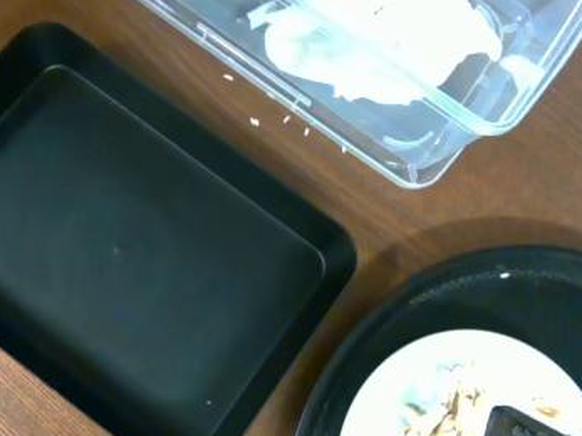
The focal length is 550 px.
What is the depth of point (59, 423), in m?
0.349
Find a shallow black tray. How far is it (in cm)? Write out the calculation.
Location: (145, 269)
Opposite edges: (19, 362), (197, 124)
Span in the image = √((197 - 19)² + (362 - 124)²) = 297 px
Real span ≈ 19.9 cm
Distance = focal length · real span / span in the image = 550 · 19.9 / 297 = 36.9 cm
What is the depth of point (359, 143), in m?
0.403
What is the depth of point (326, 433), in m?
0.352
